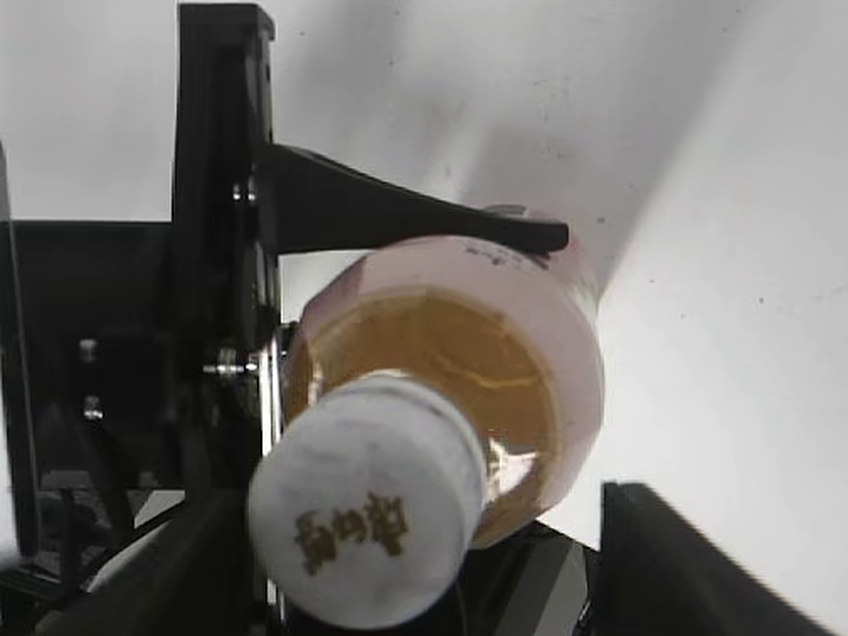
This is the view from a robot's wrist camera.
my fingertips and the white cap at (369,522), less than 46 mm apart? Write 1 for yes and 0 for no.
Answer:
1
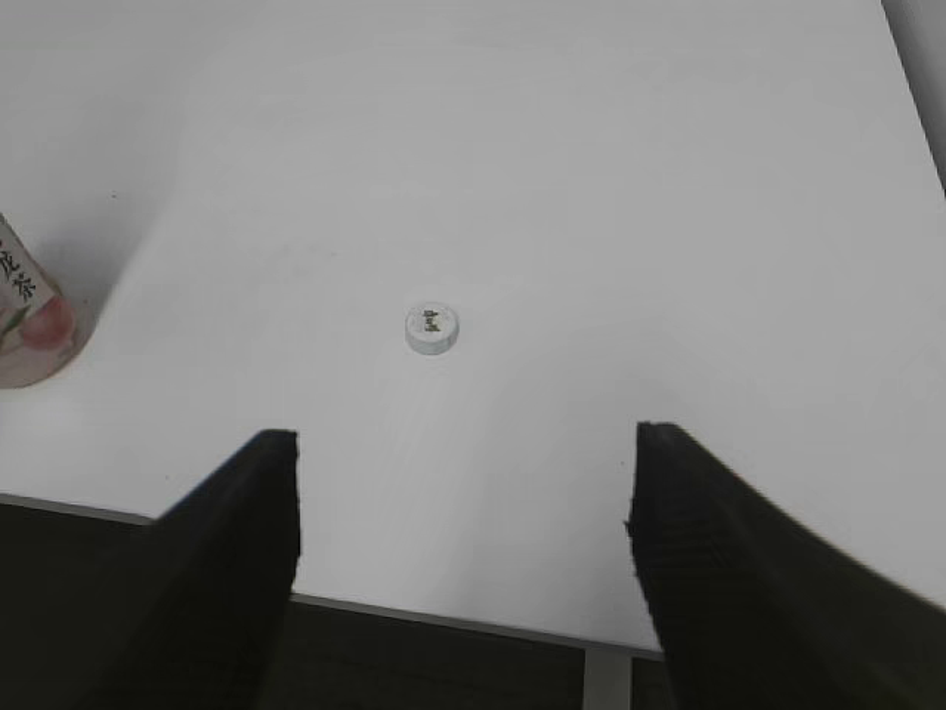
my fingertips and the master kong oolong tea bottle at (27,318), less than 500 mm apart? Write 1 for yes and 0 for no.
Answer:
1
